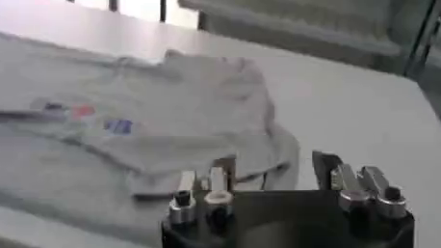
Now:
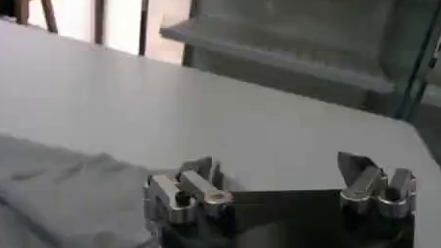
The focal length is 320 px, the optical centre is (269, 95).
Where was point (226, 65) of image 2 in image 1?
[239, 33]
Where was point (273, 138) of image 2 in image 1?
[295, 91]
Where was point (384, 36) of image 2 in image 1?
[392, 1]
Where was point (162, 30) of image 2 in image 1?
[179, 0]
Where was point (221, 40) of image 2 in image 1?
[236, 8]
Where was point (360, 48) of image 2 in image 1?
[368, 14]
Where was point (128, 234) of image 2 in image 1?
[197, 154]
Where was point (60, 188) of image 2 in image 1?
[140, 125]
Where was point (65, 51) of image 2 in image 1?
[106, 22]
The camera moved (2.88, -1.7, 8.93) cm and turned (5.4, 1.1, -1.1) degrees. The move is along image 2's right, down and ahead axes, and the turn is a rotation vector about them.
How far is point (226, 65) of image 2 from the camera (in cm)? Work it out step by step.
Match in image 1: (239, 33)
Lens distortion: small
Corrected for the turn = (239, 33) rotated by (-5.4, -1.1, 1.1) degrees = (234, 63)
Disparity in x = 234 − 226 = 8 px, too small to triangulate
Depth by eye ≈ 158.5 cm
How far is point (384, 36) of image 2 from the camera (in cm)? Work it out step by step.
Match in image 1: (392, 1)
Lens distortion: small
Corrected for the turn = (392, 1) rotated by (-5.4, -1.1, 1.1) degrees = (384, 36)
Disparity in x = 384 − 384 = 0 px, too small to triangulate
Depth by eye ≈ 143.4 cm
